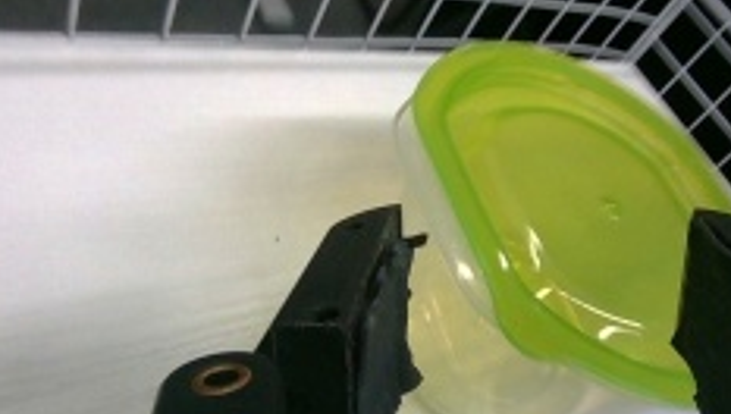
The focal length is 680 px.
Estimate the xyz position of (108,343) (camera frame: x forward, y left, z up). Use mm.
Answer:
(348, 121, -66)

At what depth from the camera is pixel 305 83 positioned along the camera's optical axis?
53.6cm

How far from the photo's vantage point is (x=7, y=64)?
0.437 meters

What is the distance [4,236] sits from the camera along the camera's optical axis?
36.8 centimetres

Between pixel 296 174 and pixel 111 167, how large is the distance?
112mm

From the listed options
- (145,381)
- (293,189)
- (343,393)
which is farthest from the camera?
(293,189)

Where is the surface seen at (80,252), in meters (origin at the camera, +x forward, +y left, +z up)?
(0.377, 0.143, -0.024)

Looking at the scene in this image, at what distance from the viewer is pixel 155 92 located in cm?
46.9

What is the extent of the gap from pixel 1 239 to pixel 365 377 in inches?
13.17

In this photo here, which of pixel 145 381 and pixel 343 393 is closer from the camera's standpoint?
pixel 343 393

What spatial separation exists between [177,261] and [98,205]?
2.02 inches

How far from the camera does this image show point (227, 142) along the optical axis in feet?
1.529

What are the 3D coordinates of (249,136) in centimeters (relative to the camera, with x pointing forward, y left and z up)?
(47.8, 7.5, 4.6)

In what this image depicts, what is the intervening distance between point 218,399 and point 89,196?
35.5cm

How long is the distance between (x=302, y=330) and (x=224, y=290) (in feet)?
1.066

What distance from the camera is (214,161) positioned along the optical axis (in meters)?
0.452

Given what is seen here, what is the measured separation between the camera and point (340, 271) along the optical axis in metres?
0.089

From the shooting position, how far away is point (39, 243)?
0.372m

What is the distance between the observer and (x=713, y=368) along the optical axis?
88 millimetres

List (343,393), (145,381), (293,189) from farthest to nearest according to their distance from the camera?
(293,189) → (145,381) → (343,393)

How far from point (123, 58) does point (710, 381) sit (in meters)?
0.453
